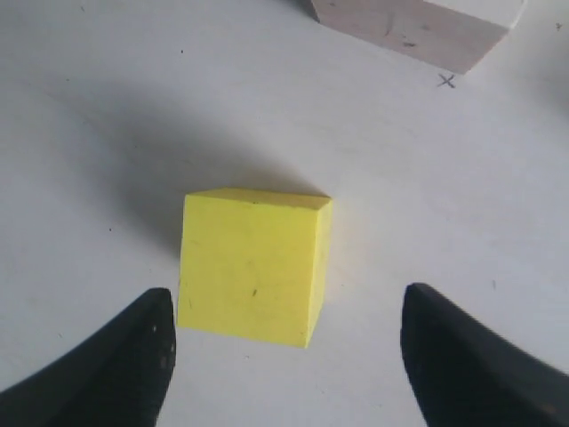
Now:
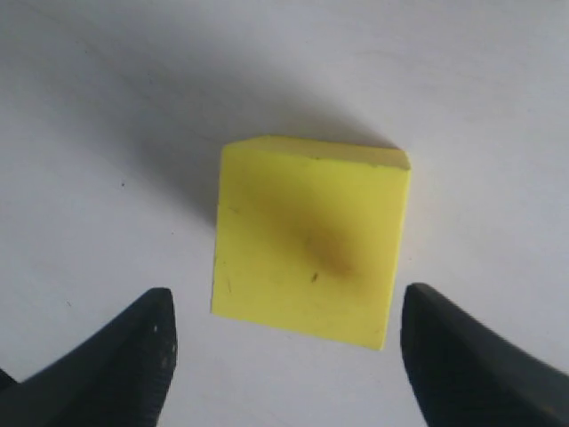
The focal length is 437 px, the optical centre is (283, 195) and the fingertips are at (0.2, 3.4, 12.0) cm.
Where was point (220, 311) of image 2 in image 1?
[184, 323]
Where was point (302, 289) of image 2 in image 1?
[246, 302]
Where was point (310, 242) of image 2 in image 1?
[251, 266]
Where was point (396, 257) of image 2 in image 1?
[313, 273]
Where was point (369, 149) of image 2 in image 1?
[302, 196]
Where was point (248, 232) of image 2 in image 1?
[204, 259]
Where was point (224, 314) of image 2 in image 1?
[187, 325]
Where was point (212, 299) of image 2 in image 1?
[177, 313]
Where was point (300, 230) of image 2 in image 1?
[243, 256]
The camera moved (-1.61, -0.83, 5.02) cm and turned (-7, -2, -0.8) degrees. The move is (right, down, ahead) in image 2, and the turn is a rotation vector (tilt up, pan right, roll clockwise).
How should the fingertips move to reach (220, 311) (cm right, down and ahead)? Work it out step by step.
In image 1: (184, 323)
Lens distortion: small
Without the rotation = (184, 323) rotated by (7, 2, 0.8) degrees = (201, 265)
Disparity in y = 265 − 311 = -46 px
Pixels from centre = 265 − 195 = 70 px
Depth = (focal length × move down − pixels from centre × move ahead) ÷ disparity = (437 × (-0.83) − 70 × 5.02) ÷ (-46) = (-362.71 − 351.4) ÷ (-46) = -714.11 ÷ (-46) = 15.5 cm
Right of the camera = (x − centre x) × depth ÷ focal length = (220 − 283) × 15.5 ÷ 437 = -2.2 cm
Down from the camera = (y − centre y) × depth ÷ focal length = (311 − 195) × 15.5 ÷ 437 = 4.1 cm
From the fingertips = (right, down, depth) − fingertips = (-2.2, 4.1, 15.5) − (0.2, 3.4, 12.0) = (-2.4, 0.7, 3.5) cm
Between the fingers? no
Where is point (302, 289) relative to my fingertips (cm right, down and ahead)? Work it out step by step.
In image 1: (246, 302)
Lens distortion: small
Without the rotation = (246, 302) rotated by (7, 2, 0.8) degrees = (261, 246)
Disparity in y = 246 − 289 = -43 px
Pixels from centre = 246 − 195 = 51 px
Depth = (focal length × move down − pixels from centre × move ahead) ÷ disparity = (437 × (-0.83) − 51 × 5.02) ÷ (-43) = (-362.71 − 256.02) ÷ (-43) = -618.73 ÷ (-43) = 14.4 cm
Right of the camera = (x − centre x) × depth ÷ focal length = (302 − 283) × 14.4 ÷ 437 = 0.6 cm
Down from the camera = (y − centre y) × depth ÷ focal length = (289 − 195) × 14.4 ÷ 437 = 3.1 cm
From the fingertips = (right, down, depth) − fingertips = (0.6, 3.1, 14.4) − (0.2, 3.4, 12.0) = (0.4, -0.3, 2.4) cm
Between the fingers? no
